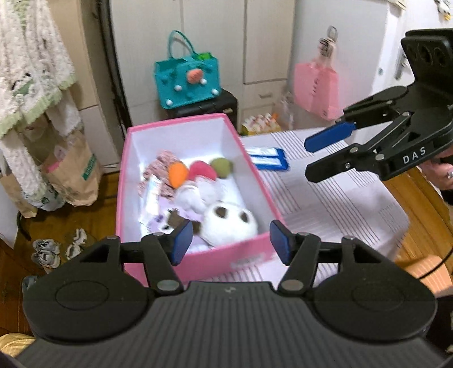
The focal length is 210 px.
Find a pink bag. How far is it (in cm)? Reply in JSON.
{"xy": [315, 78], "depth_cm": 97.2}
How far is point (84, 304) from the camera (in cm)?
3.8
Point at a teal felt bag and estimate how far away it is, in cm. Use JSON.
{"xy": [173, 73], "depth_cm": 80.0}
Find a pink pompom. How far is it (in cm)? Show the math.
Pixel: (198, 169)
Edge pixels: (189, 170), (214, 170)
Size in the image = 214 - 189 = 25 px
True size ≈ 4.9 cm
Distance = focal length · true size / size in the image = 210 · 4.9 / 25 = 41.2 cm
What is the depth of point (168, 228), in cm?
30.5
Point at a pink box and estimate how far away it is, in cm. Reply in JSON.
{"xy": [205, 138], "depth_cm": 44.6}
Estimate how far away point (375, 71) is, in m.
0.665
